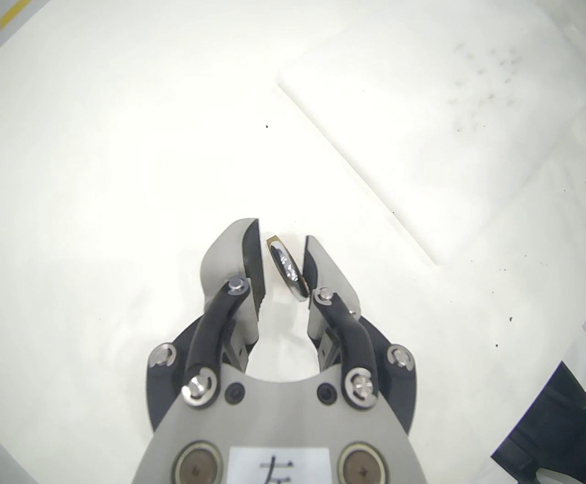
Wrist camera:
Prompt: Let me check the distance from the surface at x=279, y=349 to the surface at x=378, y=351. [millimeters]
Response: 105

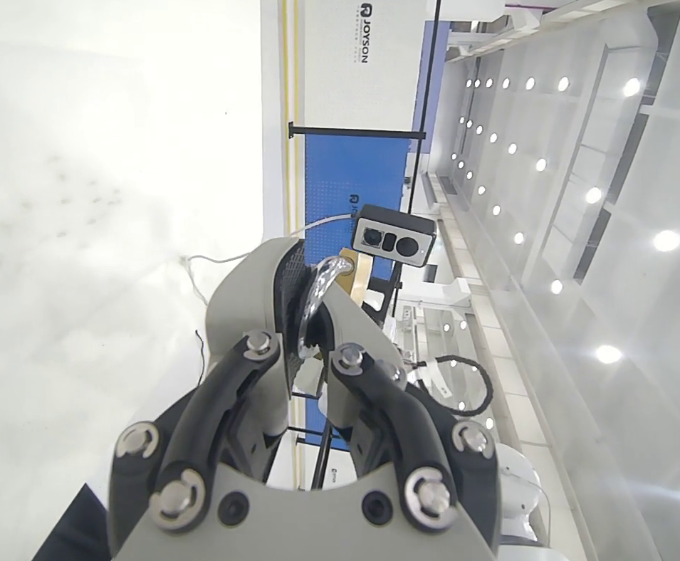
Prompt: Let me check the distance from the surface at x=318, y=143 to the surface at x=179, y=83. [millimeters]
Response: 2830

